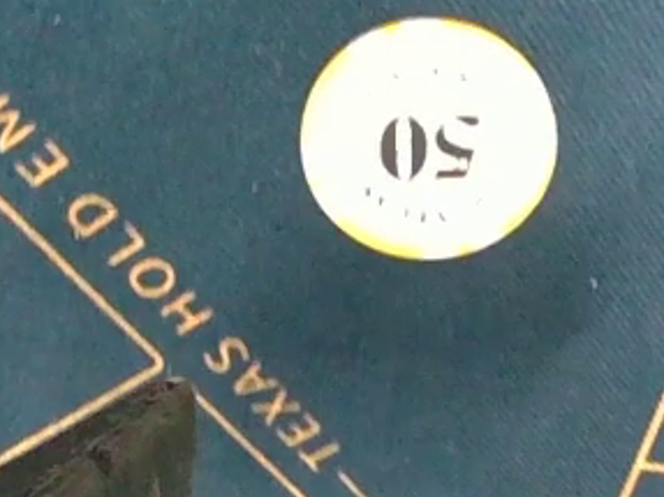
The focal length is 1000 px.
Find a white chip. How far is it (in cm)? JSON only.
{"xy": [426, 116], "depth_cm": 15.5}
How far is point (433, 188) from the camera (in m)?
0.162
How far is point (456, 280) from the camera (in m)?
0.175
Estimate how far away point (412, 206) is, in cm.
16.4
